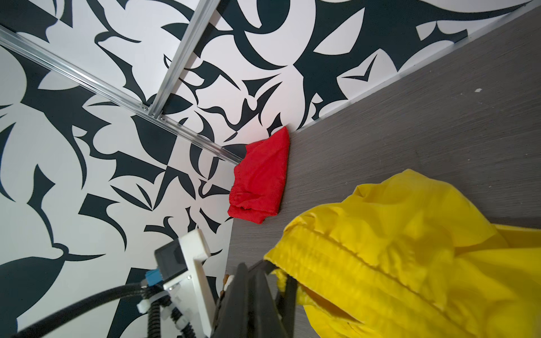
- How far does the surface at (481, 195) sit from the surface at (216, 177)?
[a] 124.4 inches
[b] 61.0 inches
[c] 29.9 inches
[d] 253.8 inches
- c
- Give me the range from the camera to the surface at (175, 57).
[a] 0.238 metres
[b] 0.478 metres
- b
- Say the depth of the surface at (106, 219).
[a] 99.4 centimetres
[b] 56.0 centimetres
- b
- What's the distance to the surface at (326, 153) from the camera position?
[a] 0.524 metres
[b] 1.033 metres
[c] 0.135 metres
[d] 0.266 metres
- a
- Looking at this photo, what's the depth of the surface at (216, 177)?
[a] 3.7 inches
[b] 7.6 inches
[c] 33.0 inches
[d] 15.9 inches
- c
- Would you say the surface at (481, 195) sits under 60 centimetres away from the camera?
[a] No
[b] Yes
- b
